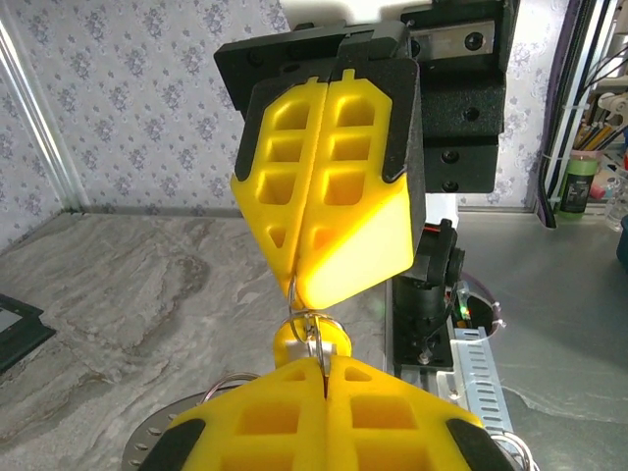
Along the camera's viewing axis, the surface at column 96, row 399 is 441 millimetres out.
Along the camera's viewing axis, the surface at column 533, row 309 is 526 millimetres out.
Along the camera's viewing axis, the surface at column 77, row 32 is 711 millimetres out.
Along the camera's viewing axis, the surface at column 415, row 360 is 456 millimetres out.
